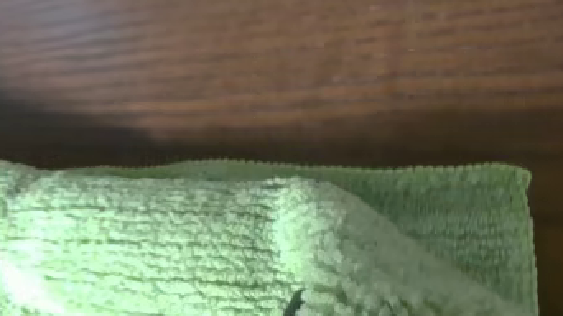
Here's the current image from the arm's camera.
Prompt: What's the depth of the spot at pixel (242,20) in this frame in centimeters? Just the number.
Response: 19.6

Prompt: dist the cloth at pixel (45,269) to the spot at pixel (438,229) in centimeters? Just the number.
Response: 11.0

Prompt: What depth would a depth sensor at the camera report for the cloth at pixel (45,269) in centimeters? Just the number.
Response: 15.7

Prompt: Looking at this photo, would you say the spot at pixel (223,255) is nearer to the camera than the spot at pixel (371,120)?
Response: Yes

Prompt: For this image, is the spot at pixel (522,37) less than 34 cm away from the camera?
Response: Yes

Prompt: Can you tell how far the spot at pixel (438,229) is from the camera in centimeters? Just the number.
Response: 13.9

